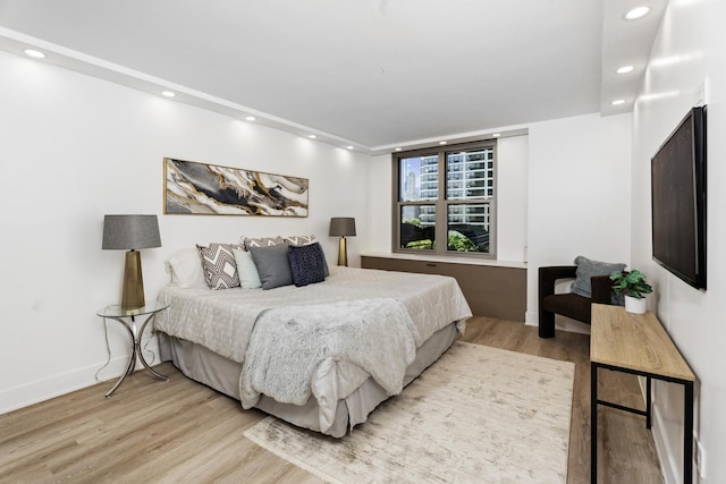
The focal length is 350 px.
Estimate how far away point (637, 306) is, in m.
2.236
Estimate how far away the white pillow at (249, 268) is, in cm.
334.0
